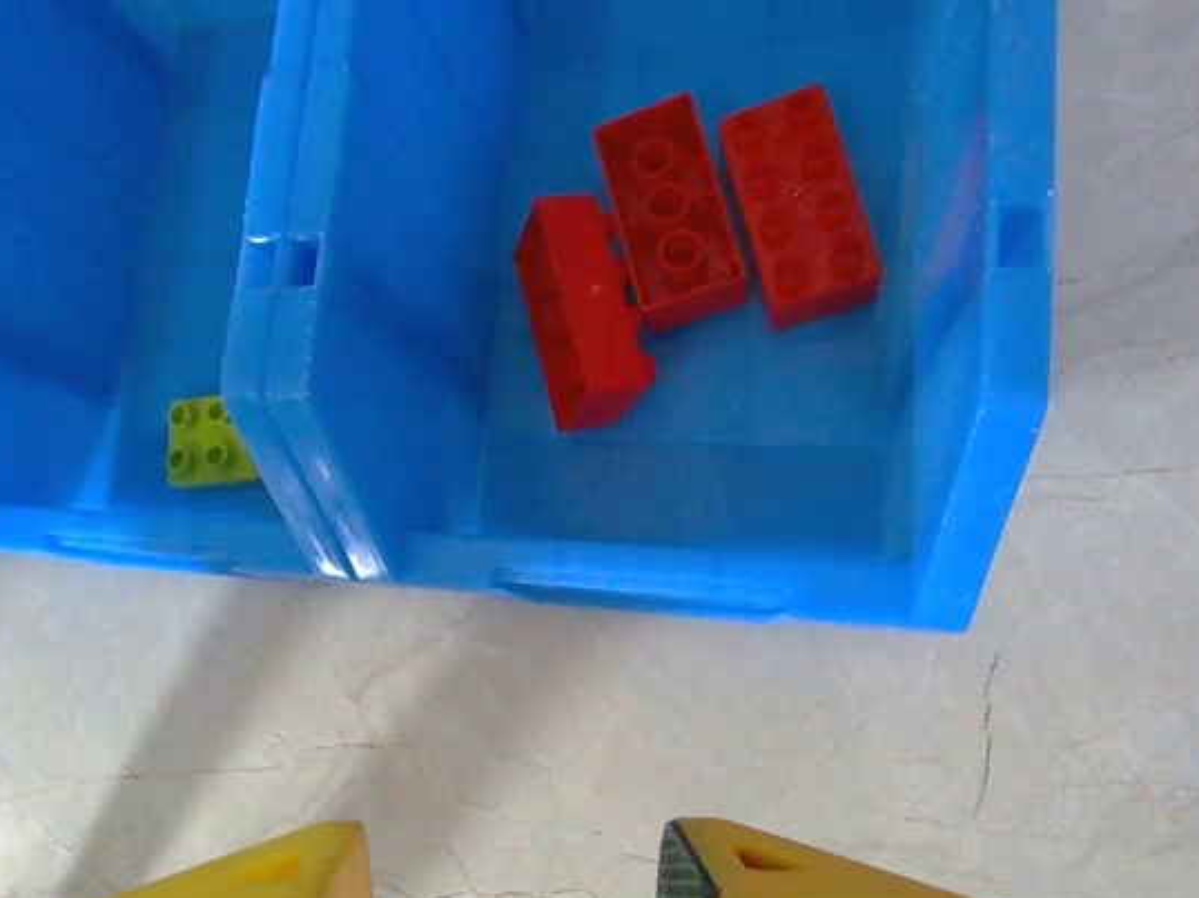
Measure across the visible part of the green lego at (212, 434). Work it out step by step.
Actual size ~ 3.1 cm
Edges: (212, 397), (212, 484)
Size in the image = 484 - 397 = 87 px
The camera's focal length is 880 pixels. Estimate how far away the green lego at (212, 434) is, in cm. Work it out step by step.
Depth = focal length * actual size / size in the image = 880 * 3.1 / 87 = 31.4 cm
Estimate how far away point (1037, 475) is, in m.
0.24
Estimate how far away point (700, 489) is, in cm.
26.9
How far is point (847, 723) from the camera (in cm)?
25.1
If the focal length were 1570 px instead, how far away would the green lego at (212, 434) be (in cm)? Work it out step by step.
Depth = focal length * actual size / size in the image = 1570 * 3.1 / 87 = 55.9 cm
